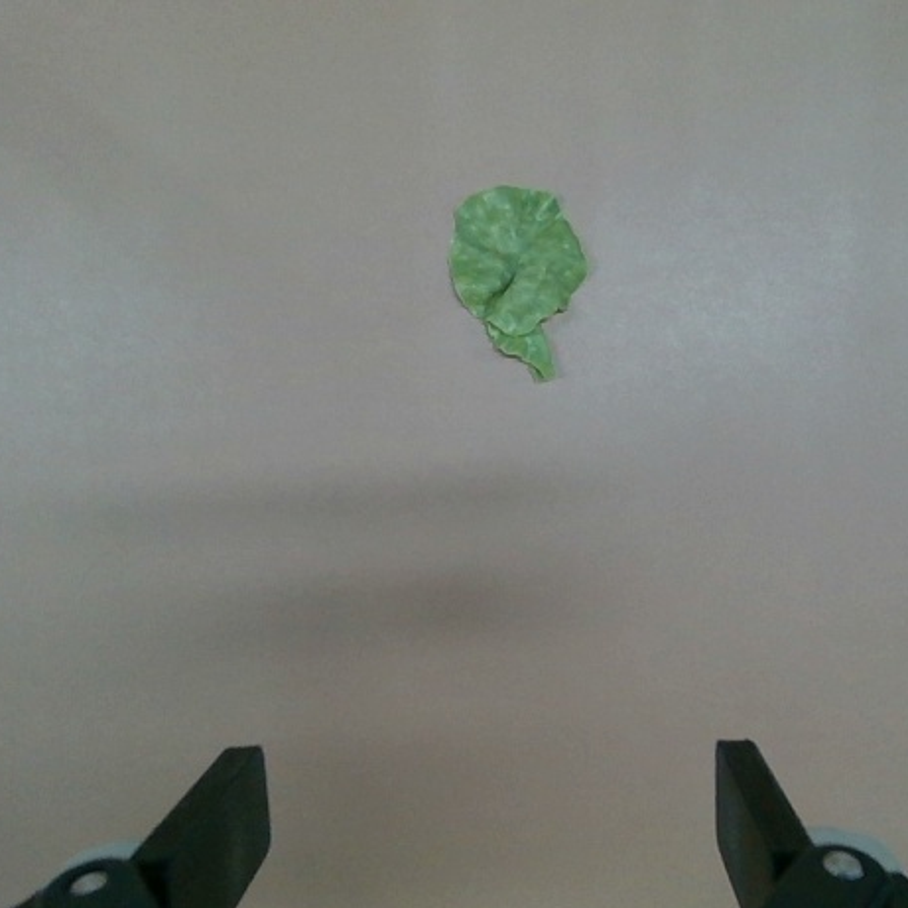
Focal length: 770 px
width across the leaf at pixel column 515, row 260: 3.8 inches.
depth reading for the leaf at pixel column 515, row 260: 23.0 inches.
